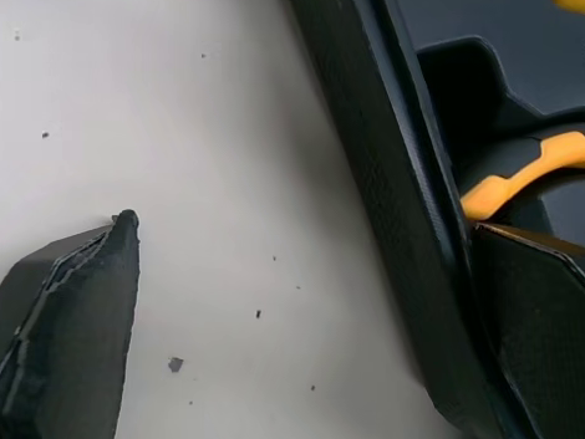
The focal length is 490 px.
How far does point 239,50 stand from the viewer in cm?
11.5

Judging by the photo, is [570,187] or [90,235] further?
[570,187]

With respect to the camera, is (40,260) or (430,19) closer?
(40,260)

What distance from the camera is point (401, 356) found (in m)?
0.123

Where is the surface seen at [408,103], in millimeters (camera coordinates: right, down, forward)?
(23, -23, 98)

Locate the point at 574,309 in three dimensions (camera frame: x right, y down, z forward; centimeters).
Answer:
(4.0, 1.3, 7.0)

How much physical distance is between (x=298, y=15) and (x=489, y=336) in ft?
0.277

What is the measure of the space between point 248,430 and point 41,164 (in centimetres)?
7.3

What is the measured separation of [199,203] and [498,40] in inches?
3.14

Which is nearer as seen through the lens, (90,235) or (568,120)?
(90,235)

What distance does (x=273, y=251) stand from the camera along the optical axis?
0.114 metres

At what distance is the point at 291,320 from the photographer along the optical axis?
11.4 cm

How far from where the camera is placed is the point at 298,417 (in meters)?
0.113

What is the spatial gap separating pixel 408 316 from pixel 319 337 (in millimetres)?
23

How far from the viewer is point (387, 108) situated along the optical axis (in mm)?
98

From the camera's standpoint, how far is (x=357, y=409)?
0.118 meters

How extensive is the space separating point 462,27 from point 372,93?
29 millimetres

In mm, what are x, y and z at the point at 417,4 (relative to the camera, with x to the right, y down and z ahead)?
(27, -46, 104)

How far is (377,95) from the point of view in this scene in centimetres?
9.9

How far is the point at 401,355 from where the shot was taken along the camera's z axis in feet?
0.402

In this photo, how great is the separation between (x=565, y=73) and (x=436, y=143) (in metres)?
0.054
